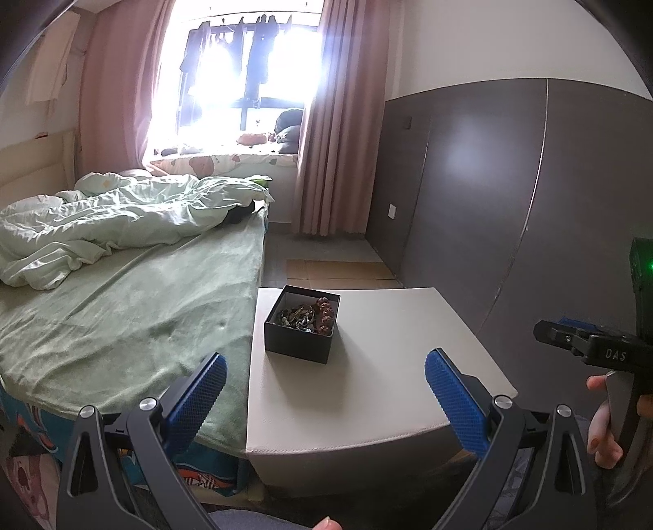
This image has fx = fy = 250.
How much distance separates the camera from point (181, 304)? Round it.
45 cm.
What's the z-distance of the pale beige padded low table located at (380, 391) from the camera? Round it.
34 cm.
Along the viewing direction, how far away is point (219, 145)? Round it.
204 cm.
please estimate depth for point (386, 471)
Round it.
36 cm.
Please report the distance between the lens and point (299, 281). Round it.
144 cm.
Which is the closer of the two, point (286, 263) or point (524, 371)?
Point (524, 371).
How far is the pale beige padded low table located at (380, 391) from point (299, 281)? Round it.
113 cm.
